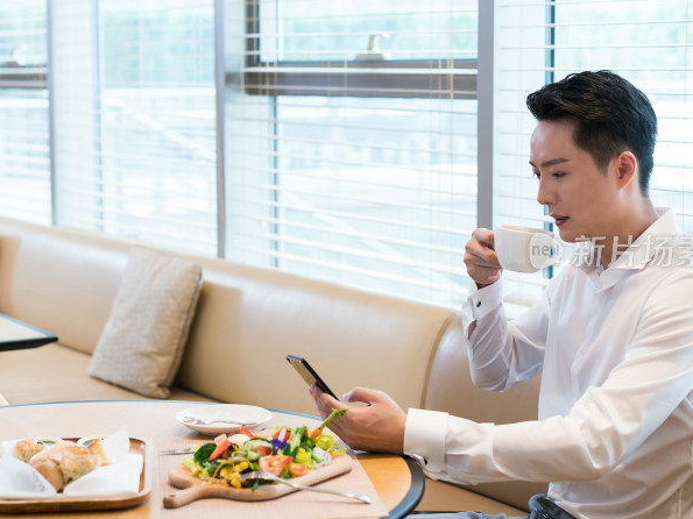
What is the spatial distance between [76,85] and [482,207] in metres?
2.33

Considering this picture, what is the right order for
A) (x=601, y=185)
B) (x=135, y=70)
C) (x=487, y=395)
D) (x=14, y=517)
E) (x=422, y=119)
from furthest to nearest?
(x=135, y=70)
(x=422, y=119)
(x=487, y=395)
(x=601, y=185)
(x=14, y=517)

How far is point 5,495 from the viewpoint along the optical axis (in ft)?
4.37

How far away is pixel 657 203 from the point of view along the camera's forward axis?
235 cm

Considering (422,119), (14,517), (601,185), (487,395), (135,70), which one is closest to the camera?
(14,517)

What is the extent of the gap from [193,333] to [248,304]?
0.29m

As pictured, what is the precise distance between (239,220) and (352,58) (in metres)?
0.77

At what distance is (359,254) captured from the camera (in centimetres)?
315

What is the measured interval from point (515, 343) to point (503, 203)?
0.71 meters

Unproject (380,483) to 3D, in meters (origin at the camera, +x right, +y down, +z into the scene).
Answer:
(0.05, 0.32, 1.47)

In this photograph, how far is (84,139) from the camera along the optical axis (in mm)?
4326

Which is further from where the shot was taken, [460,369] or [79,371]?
[79,371]

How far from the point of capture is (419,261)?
296 centimetres

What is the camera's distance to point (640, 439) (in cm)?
151

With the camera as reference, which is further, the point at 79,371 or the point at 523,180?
the point at 79,371

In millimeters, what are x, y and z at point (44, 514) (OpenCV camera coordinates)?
(-391, 331, 1338)

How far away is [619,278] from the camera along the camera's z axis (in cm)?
170

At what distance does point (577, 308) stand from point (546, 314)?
0.61 feet

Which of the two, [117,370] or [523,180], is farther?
[117,370]

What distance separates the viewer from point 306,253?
3.42 meters

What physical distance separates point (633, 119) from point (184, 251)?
6.93 feet

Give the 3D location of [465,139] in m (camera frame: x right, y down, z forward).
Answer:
(0.32, -0.32, 2.79)

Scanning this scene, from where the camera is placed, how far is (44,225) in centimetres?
449
